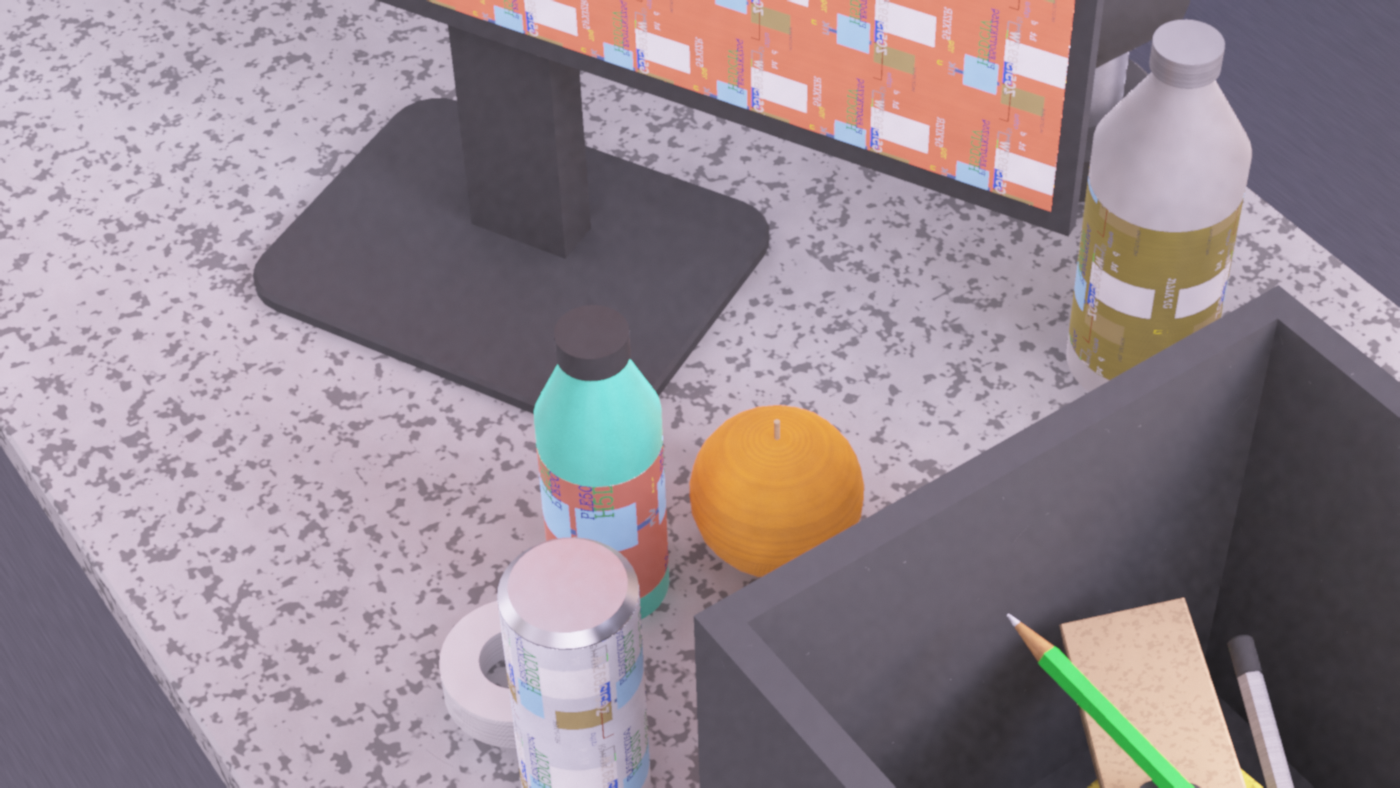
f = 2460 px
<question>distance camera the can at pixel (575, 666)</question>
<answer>35.9 in.</answer>
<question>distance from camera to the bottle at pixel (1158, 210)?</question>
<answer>41.9 in.</answer>
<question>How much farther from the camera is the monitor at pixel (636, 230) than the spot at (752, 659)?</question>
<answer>17.5 in.</answer>
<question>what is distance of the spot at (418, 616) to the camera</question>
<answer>42.5 in.</answer>
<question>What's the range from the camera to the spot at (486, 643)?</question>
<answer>41.2 in.</answer>
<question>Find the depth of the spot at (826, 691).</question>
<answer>33.8 in.</answer>
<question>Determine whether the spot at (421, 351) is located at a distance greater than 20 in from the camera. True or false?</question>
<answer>True.</answer>
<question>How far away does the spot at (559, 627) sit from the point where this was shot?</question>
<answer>35.7 in.</answer>
